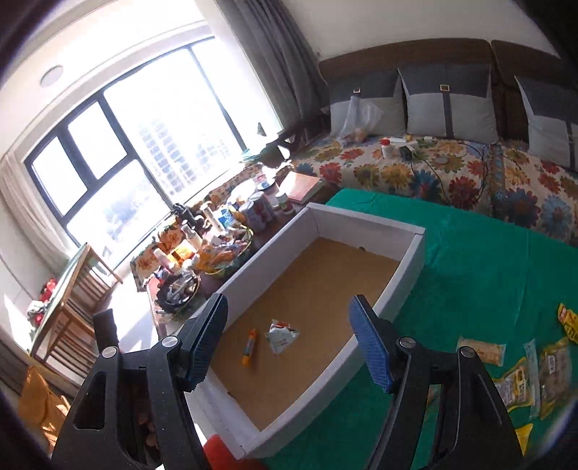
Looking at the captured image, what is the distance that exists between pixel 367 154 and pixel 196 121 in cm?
244.0

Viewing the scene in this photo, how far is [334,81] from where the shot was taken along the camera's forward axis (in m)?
1.35

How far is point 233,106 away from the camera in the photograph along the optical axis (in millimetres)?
2560

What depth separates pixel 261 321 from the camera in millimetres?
493

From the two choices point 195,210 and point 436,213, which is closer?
point 436,213

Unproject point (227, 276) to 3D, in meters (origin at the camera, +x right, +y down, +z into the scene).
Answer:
(-0.208, 0.125, 0.754)

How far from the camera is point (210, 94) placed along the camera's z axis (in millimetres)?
2418

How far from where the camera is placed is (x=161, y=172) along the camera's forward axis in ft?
8.07

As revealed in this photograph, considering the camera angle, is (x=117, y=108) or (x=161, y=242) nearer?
(x=161, y=242)

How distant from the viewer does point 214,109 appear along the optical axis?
2.55 meters

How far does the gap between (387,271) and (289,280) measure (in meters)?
0.24

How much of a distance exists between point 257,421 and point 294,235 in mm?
452

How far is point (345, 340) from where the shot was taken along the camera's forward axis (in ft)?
1.25

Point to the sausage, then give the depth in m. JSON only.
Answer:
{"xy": [250, 346], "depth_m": 0.443}

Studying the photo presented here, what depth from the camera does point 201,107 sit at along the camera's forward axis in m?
2.45

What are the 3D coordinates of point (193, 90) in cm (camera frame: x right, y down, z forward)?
(-122.0, -195.5, 225.6)

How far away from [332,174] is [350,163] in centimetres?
12.1

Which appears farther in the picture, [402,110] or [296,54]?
[296,54]
